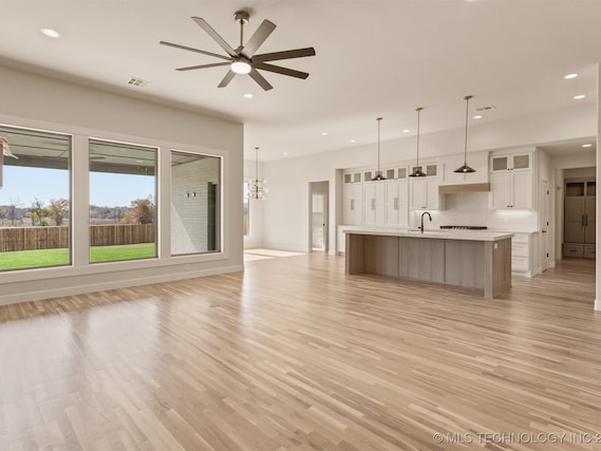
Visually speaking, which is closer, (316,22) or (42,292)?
(316,22)

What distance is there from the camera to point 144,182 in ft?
20.6

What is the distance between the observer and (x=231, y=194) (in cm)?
742

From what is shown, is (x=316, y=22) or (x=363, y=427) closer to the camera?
(x=363, y=427)

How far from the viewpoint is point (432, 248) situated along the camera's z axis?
20.9 feet

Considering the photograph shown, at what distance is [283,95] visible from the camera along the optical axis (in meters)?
5.78

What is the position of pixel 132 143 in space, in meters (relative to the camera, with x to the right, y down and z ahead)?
(-3.00, -1.47, 5.91)

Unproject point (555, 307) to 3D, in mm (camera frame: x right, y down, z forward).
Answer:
(3476, 1126, 4750)

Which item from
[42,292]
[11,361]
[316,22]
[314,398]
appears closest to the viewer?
[314,398]

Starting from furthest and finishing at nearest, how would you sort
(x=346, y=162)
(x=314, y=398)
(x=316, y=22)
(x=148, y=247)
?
(x=346, y=162), (x=148, y=247), (x=316, y=22), (x=314, y=398)

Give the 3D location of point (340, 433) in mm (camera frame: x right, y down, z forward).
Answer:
(229, 1197, 1953)

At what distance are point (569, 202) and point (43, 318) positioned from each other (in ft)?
42.8

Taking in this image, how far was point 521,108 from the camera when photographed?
6634 mm

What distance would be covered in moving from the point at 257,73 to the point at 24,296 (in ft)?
15.1

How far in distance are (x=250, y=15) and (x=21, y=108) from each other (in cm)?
371

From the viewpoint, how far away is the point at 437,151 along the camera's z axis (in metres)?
8.48

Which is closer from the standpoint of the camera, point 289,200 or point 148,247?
point 148,247

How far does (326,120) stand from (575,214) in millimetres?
8361

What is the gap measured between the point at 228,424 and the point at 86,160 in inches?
199

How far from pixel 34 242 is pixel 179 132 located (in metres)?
3.06

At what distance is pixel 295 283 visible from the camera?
6247 mm

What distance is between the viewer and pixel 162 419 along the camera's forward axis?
2.04 metres

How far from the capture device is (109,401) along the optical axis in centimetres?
223
